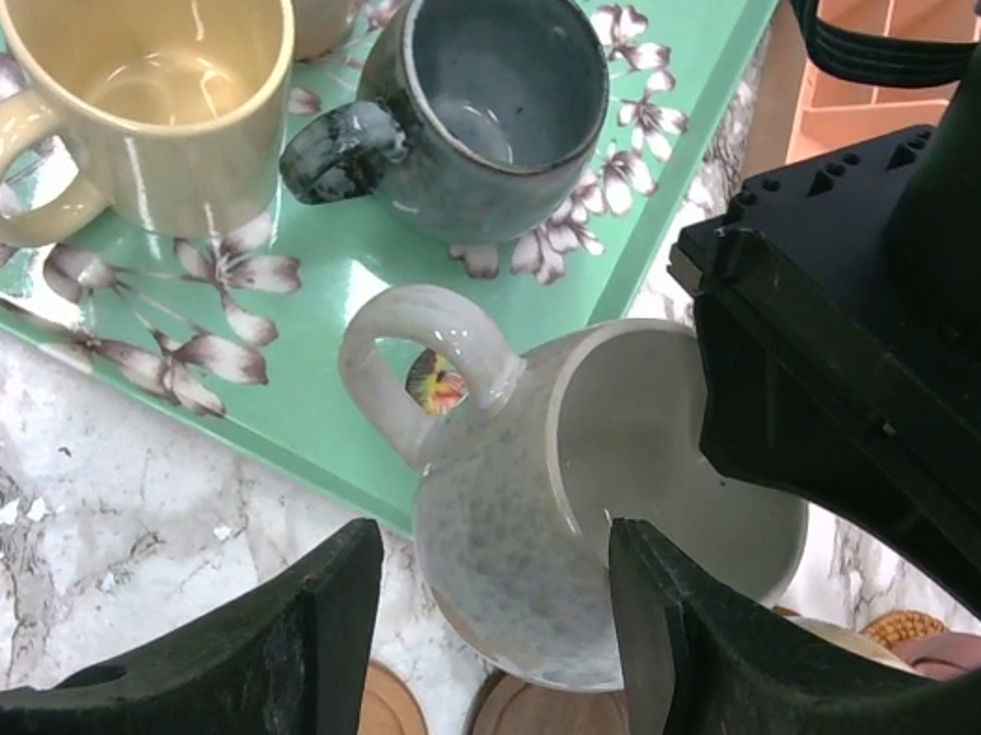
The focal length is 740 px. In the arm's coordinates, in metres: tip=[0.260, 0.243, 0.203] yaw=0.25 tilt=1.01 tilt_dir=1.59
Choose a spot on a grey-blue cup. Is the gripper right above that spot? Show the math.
Grey-blue cup: at (510, 121)
Going straight down, the gripper lands at: (460, 527)
Offset right in the image: about 0.060 m
Offset up in the image: about 0.177 m
Image right, in the arm's axes = (cos(yaw), sin(yaw)) = (cos(0.25), sin(0.25)) = (0.969, 0.247)
Image up, in the arm's axes = (-sin(yaw), cos(yaw)) = (-0.247, 0.969)
Move = offset right * image right + offset up * image up = 0.060 * (0.969, 0.247) + 0.177 * (-0.247, 0.969) = (0.014, 0.186) m
Target = tip + move = (0.260, 0.243) + (0.014, 0.186) = (0.274, 0.429) m
Distance to move = sqrt(0.014^2 + 0.186^2) = 0.187 m
Lined up (within 0.02 m)? 0.187 >= 0.02, so no
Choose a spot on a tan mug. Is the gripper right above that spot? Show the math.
Tan mug: at (159, 84)
Going straight down, the gripper lands at: (460, 527)
Offset right in the image: about -0.084 m
Offset up in the image: about 0.173 m
Image right, in the arm's axes = (cos(yaw), sin(yaw)) = (cos(0.25), sin(0.25)) = (0.969, 0.247)
Image up, in the arm's axes = (-sin(yaw), cos(yaw)) = (-0.247, 0.969)
Move = offset right * image right + offset up * image up = -0.084 * (0.969, 0.247) + 0.173 * (-0.247, 0.969) = (-0.124, 0.147) m
Target = tip + move = (0.260, 0.243) + (-0.124, 0.147) = (0.136, 0.390) m
Distance to move = sqrt((-0.124)^2 + 0.147^2) = 0.192 m
Lined up (within 0.02 m)? 0.192 >= 0.02, so no
